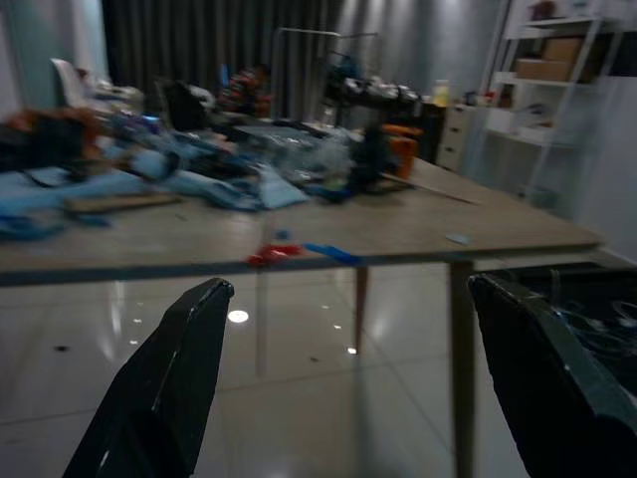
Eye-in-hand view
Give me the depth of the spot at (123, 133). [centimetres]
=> The spot at (123, 133) sits 73.8 centimetres from the camera.
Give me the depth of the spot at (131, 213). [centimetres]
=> The spot at (131, 213) sits 50.4 centimetres from the camera.
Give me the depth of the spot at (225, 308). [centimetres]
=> The spot at (225, 308) sits 10.4 centimetres from the camera.
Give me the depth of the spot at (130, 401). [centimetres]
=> The spot at (130, 401) sits 6.6 centimetres from the camera.
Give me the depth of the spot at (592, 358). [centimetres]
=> The spot at (592, 358) sits 7.1 centimetres from the camera.
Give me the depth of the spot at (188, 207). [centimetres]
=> The spot at (188, 207) sits 54.3 centimetres from the camera.
